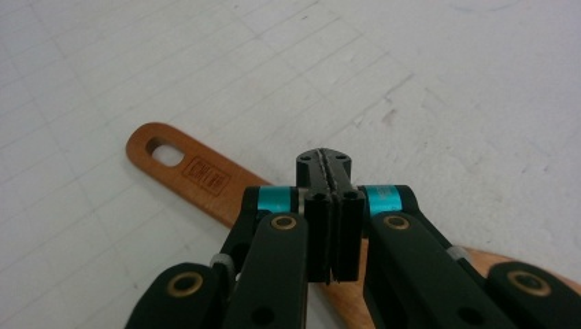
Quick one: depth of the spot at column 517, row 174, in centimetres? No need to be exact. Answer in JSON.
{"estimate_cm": 13}
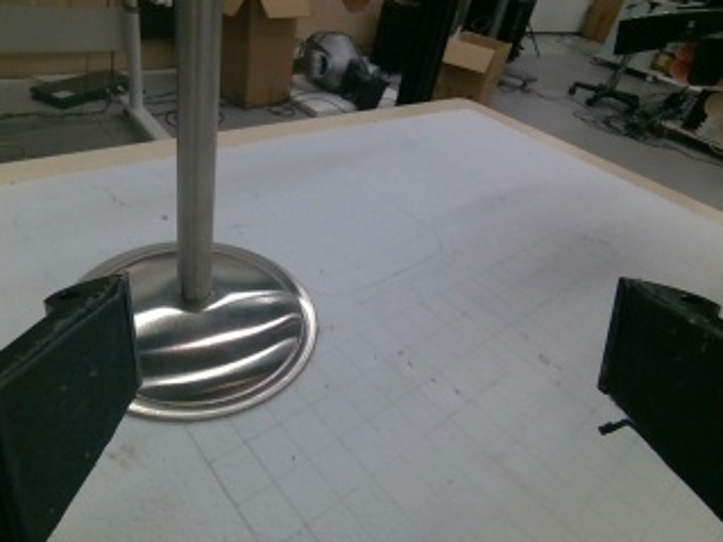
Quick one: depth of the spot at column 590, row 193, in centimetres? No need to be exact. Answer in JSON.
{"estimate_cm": 57}
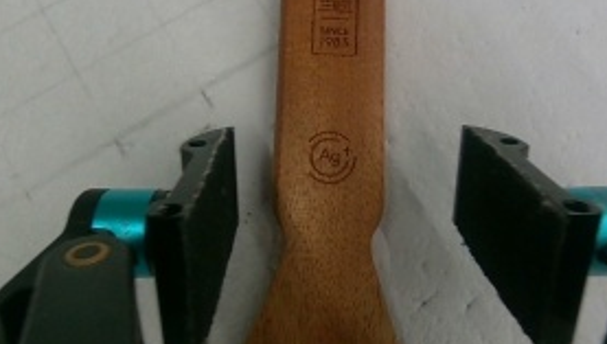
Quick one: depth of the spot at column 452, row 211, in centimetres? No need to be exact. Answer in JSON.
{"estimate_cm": 11}
